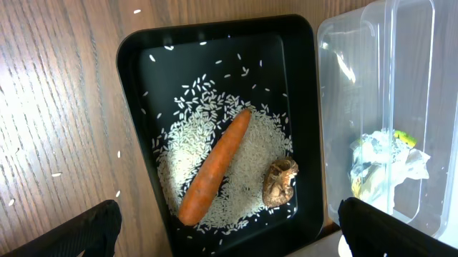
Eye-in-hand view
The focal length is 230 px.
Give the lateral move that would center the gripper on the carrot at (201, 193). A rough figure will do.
left: 1 inch

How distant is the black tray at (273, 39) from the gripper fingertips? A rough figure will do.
roughly 8 inches

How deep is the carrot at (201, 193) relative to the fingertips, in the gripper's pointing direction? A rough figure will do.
roughly 4 inches

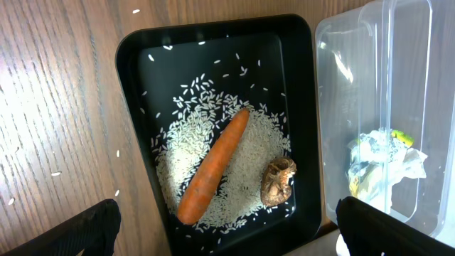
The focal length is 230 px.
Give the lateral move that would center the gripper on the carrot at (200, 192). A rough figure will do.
left: 1 inch

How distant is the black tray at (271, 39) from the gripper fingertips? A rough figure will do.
roughly 8 inches

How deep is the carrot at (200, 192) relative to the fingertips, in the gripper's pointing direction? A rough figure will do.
roughly 4 inches

